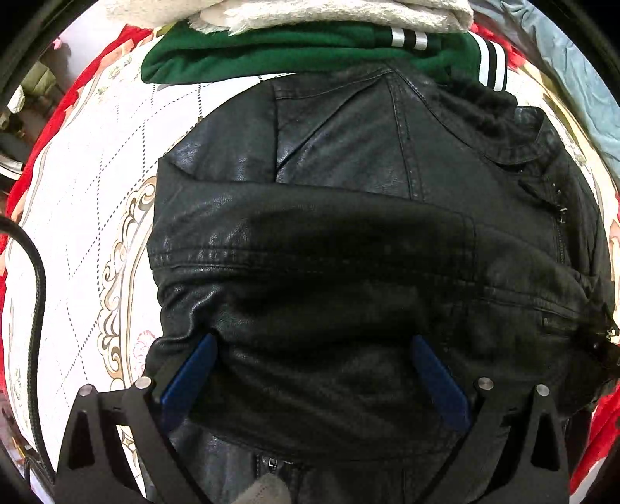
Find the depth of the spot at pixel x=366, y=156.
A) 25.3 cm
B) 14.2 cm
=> B) 14.2 cm
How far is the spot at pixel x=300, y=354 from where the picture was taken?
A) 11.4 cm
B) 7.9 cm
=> A) 11.4 cm
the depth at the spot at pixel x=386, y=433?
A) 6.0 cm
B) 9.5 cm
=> B) 9.5 cm
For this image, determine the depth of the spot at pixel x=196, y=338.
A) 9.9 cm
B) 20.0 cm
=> A) 9.9 cm
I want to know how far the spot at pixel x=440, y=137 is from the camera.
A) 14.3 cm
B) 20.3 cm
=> A) 14.3 cm
